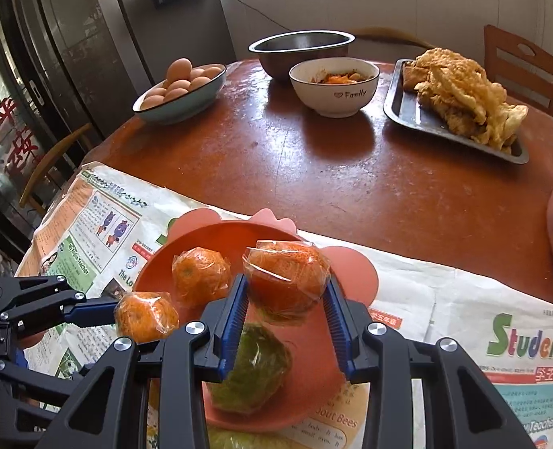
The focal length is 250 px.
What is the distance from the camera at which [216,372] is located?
0.065m

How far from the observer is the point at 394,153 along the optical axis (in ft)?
0.767

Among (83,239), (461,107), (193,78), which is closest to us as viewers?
(461,107)

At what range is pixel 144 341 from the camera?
0.113 metres

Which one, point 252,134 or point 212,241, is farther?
point 252,134

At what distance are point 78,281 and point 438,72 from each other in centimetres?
50.3

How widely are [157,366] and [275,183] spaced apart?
0.197m

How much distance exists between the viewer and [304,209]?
0.212 meters

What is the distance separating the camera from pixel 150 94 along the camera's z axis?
37.1 centimetres

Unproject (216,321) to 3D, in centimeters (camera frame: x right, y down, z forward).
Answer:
(-2.3, 3.6, 8.6)

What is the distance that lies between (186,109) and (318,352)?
1.235 ft

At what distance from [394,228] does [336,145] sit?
4.71 inches

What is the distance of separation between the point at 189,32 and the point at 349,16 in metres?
0.674

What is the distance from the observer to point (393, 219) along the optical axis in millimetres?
188

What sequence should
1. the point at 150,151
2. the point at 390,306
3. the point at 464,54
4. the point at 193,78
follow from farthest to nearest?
the point at 464,54
the point at 193,78
the point at 150,151
the point at 390,306

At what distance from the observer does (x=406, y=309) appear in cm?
14.1

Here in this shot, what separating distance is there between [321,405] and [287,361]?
31 mm

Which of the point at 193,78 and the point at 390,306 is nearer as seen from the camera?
the point at 390,306

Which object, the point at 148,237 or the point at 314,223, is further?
the point at 148,237

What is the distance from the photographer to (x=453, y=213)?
177 millimetres

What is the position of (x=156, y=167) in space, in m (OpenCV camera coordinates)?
(-0.164, -0.077, 0.302)

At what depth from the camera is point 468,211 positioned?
17.5 centimetres

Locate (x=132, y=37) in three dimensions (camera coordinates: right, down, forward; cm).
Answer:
(-48.0, -60.4, 52.5)
